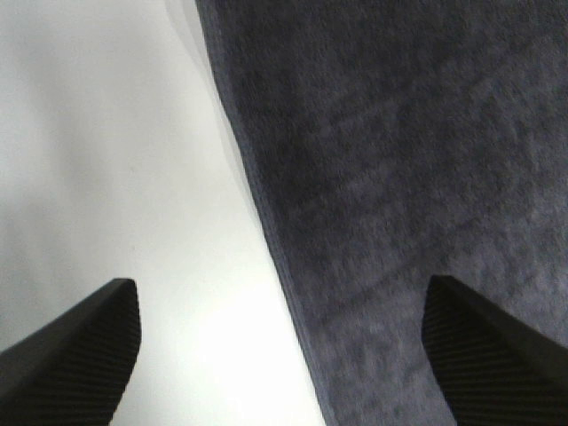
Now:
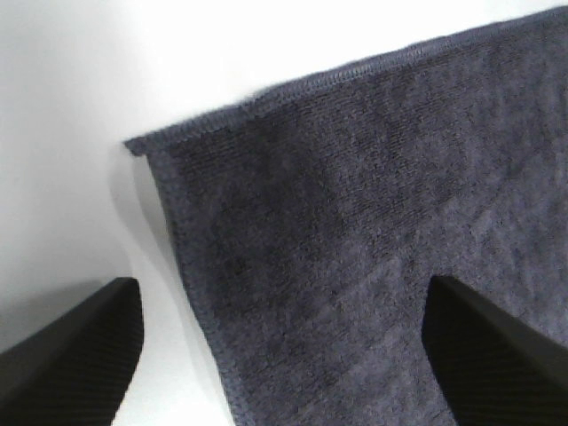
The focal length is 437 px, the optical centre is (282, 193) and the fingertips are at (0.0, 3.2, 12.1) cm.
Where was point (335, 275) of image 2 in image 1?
[337, 104]
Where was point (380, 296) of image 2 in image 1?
[376, 131]
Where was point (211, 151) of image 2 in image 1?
out of view
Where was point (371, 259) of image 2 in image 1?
[369, 98]
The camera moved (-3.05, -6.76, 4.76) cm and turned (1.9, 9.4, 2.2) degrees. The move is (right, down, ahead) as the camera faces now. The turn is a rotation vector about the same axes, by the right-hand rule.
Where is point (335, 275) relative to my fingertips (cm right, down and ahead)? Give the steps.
Match in image 1: (337, 104)
Lens distortion: small
Without the rotation = (337, 104) rotated by (-1.9, -9.4, -2.2) degrees = (262, 119)
Disparity in y = 119 - 275 = -156 px
Pixels from centre = 119 - 193 = -74 px
Depth = (focal length × move down - pixels from centre × move ahead) / disparity = (437 × (-6.76) - (-74) × 4.76) / (-156) = (-2954.12 - (-352.24)) / (-156) = -2601.88 / (-156) = 16.7 cm
Right of the camera = (x - centre x) × depth / focal length = (335 - 282) × 16.7 / 437 = 2.0 cm
Down from the camera = (y - centre y) × depth / focal length = (275 - 193) × 16.7 / 437 = 3.1 cm
From the fingertips = (right, down, depth) - fingertips = (2.0, 3.1, 16.7) - (0.0, 3.2, 12.1) = (2.0, -0.1, 4.6) cm
Would the fingertips close on that exact spot? no
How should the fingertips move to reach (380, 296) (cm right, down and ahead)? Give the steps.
Match in image 1: (376, 131)
Lens distortion: small
Without the rotation = (376, 131) rotated by (-1.9, -9.4, -2.2) degrees = (301, 145)
Disparity in y = 145 - 296 = -151 px
Pixels from centre = 145 - 193 = -48 px
Depth = (focal length × move down - pixels from centre × move ahead) / disparity = (437 × (-6.76) - (-48) × 4.76) / (-151) = (-2954.12 - (-228.48)) / (-151) = -2725.64 / (-151) = 18.1 cm
Right of the camera = (x - centre x) × depth / focal length = (380 - 282) × 18.1 / 437 = 4.1 cm
Down from the camera = (y - centre y) × depth / focal length = (296 - 193) × 18.1 / 437 = 4.3 cm
From the fingertips = (right, down, depth) - fingertips = (4.1, 4.3, 18.1) - (0.0, 3.2, 12.1) = (4.1, 1.1, 6.0) cm
Would the fingertips close on that exact spot? no
